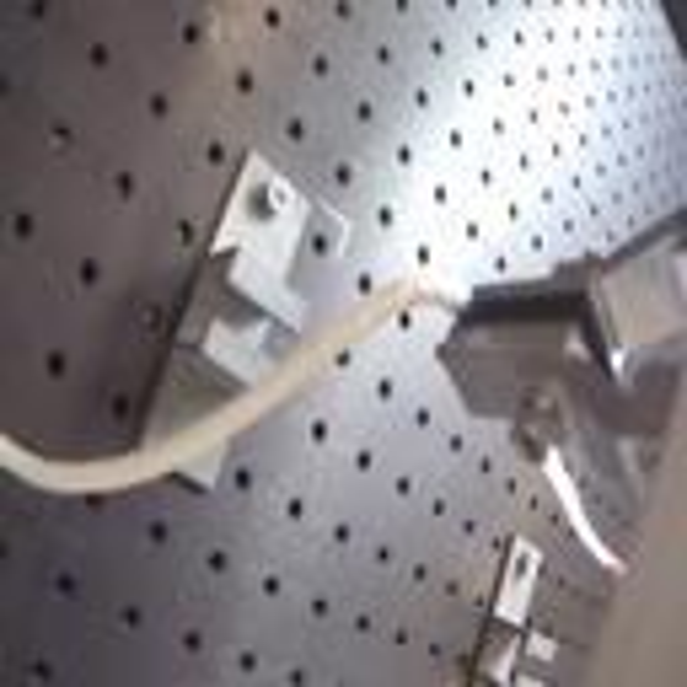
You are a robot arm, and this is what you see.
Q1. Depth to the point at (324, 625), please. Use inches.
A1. 8.1 inches

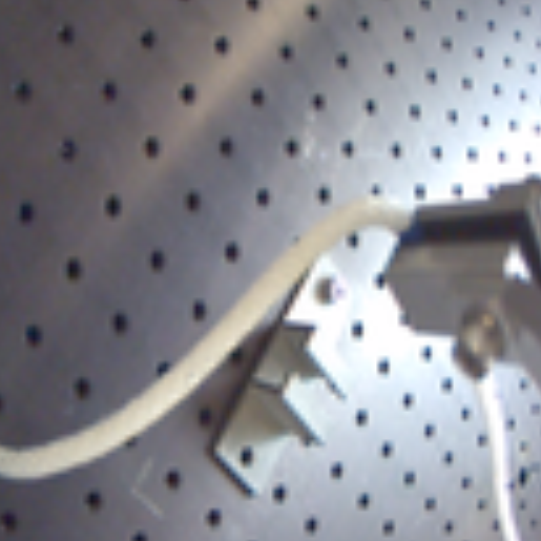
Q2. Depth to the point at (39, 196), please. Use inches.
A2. 7.1 inches

